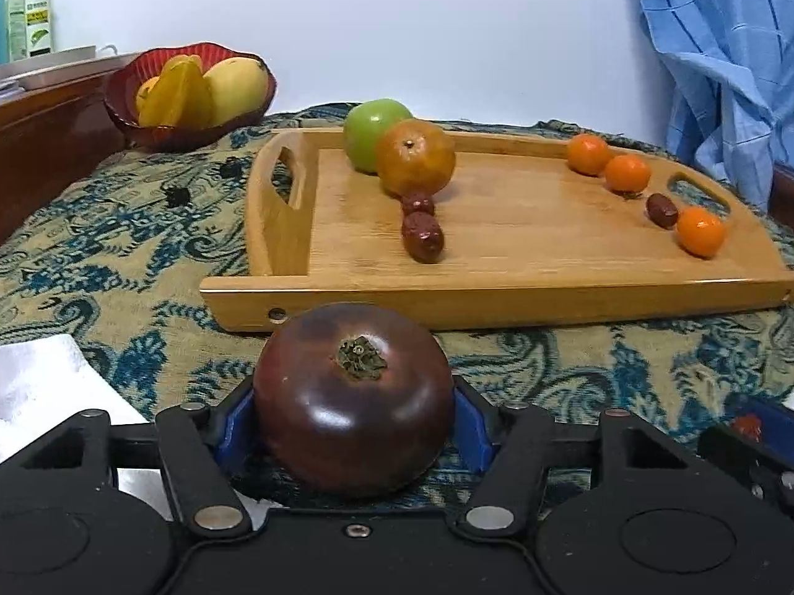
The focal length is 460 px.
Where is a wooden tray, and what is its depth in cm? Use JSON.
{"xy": [515, 291], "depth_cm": 19.2}
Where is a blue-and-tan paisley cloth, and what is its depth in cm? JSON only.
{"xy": [113, 254], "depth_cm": 26.5}
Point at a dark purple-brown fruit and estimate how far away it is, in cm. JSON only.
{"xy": [353, 399], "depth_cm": 11.6}
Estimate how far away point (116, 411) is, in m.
0.155
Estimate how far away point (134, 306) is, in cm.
21.7
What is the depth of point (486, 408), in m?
0.115
